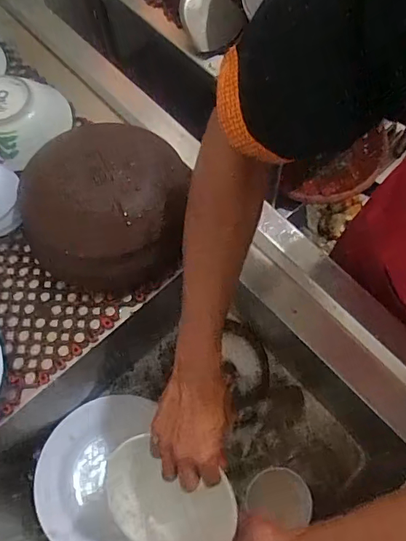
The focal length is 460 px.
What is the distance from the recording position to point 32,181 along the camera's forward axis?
0.539 meters

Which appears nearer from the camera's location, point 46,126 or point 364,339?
point 364,339

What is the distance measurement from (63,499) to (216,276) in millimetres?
431

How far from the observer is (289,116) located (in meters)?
0.436

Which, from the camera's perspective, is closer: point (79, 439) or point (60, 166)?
point (60, 166)

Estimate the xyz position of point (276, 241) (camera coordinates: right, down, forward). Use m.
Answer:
(0.096, -0.039, 0.602)

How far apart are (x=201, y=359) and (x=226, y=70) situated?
26.9 cm

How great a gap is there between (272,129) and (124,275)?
0.246 metres

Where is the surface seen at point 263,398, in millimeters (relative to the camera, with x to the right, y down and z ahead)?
(95, 200, 725)

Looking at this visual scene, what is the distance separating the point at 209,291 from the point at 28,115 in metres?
0.397

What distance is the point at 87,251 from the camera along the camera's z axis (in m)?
0.528

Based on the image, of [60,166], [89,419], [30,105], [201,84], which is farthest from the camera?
[201,84]

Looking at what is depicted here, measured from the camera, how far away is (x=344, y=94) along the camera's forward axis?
0.420 metres

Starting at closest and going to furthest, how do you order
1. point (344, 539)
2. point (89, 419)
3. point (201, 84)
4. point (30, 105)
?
point (344, 539), point (30, 105), point (89, 419), point (201, 84)

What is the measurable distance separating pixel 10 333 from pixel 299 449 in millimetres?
447

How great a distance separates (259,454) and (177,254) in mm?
346

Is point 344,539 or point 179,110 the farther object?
point 179,110

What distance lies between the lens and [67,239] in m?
0.524

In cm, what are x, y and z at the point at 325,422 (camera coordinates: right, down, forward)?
(19.0, 23.6, 72.0)

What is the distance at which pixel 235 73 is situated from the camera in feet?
1.245

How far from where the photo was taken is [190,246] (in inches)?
16.75

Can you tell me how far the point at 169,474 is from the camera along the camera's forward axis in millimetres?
487

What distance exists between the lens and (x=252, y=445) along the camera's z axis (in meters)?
0.707
